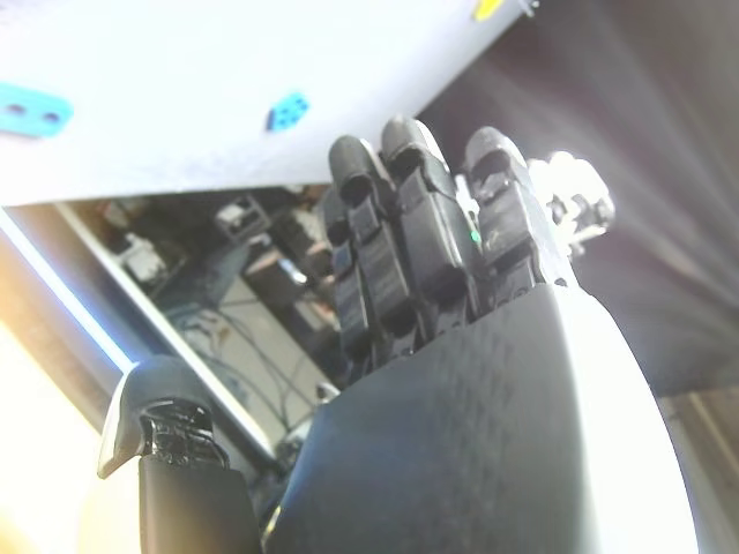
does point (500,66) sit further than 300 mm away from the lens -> Yes.
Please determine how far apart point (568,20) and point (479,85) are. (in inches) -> The Euclidean distance from point (568,20) to point (479,85) measures 7.5 in.
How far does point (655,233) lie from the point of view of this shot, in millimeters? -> The z-distance from the camera to point (655,233) is 824 mm.
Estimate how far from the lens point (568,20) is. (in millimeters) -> Point (568,20) is at a depth of 702 mm.
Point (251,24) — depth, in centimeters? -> Seen from the camera, point (251,24) lies at a depth of 28.9 cm.
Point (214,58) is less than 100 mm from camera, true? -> No.
